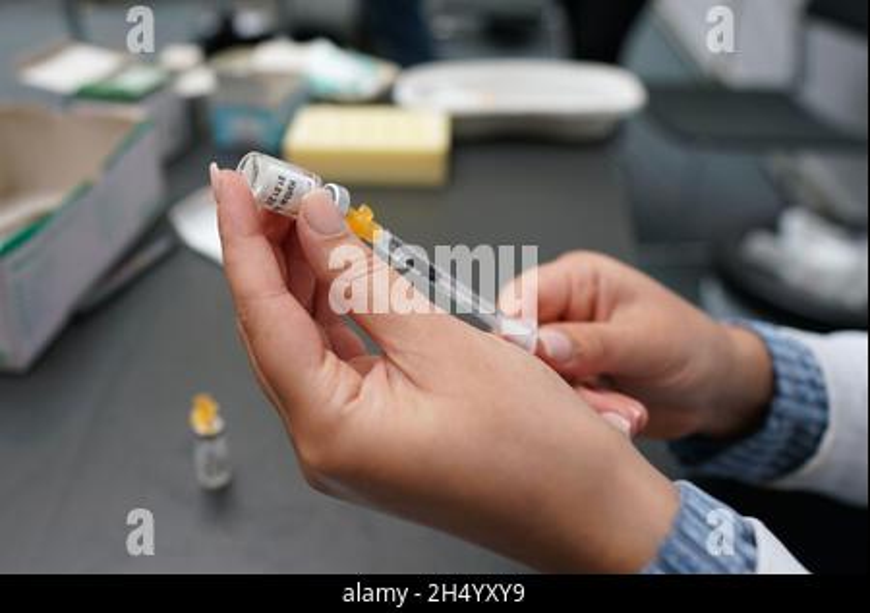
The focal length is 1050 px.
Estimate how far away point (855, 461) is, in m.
0.406
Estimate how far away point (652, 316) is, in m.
0.400
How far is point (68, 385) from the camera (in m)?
0.398
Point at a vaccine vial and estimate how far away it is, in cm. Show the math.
Location: (285, 184)
Edge pixels: (236, 169), (348, 204)
Size in the image = √((348 − 236)² + (204 − 169)²) = 117 px
Real size ≈ 3.6 cm
Distance = focal length × real size ÷ size in the image = 1050 × 3.6 ÷ 117 = 32.3 cm
